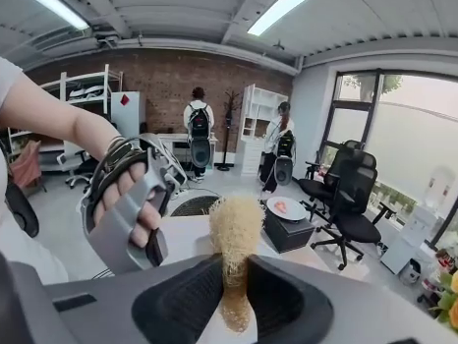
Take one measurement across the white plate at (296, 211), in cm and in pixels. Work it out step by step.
Physical size ≈ 14.9 cm
Opposite edges: (267, 203), (305, 213)
Size in pixels = sqrt((305 - 267)^2 + (213 - 203)^2) = 39 px
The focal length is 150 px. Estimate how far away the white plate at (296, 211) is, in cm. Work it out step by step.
Depth = focal length * physical size / size in pixels = 150 * 14.9 / 39 = 57.3 cm
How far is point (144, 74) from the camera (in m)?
2.322
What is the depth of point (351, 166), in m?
1.440
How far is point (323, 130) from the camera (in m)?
2.775
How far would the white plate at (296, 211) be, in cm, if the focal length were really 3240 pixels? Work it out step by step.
Depth = focal length * physical size / size in pixels = 3240 * 14.9 / 39 = 1237.8 cm
